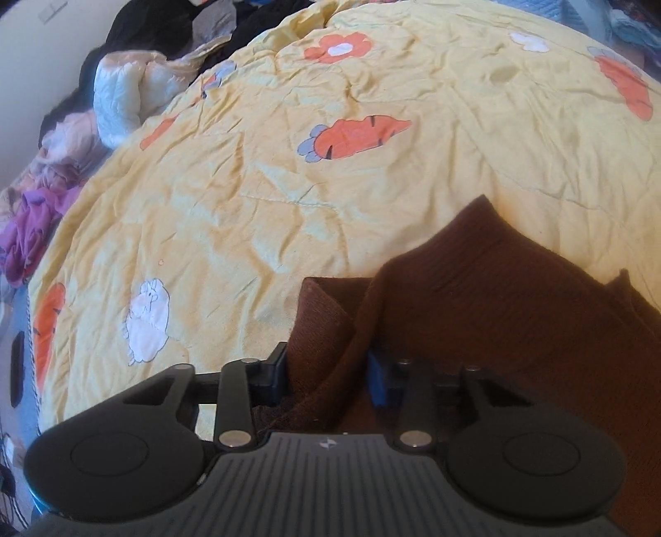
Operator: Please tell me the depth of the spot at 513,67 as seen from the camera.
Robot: 225 mm
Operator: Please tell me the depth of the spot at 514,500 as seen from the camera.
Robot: 35 mm
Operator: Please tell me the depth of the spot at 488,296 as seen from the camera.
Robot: 147 mm
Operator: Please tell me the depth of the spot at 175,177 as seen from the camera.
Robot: 295 mm
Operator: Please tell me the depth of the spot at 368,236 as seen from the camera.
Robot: 196 mm
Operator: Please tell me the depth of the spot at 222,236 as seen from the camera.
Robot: 235 mm
